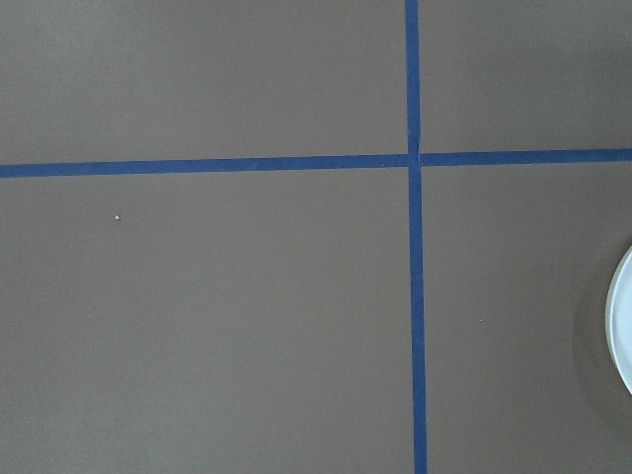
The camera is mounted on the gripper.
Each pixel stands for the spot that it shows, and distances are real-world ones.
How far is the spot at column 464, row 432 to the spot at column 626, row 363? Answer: 13.3 centimeters
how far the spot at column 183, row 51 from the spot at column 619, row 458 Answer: 46.1 centimeters
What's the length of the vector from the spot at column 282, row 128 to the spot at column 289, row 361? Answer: 18.0 centimeters
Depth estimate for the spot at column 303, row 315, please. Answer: 35.5 centimeters
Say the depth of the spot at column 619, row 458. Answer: 35.3 centimeters
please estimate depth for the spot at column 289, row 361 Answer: 35.6 centimeters
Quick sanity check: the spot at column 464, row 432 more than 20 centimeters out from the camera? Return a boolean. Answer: True
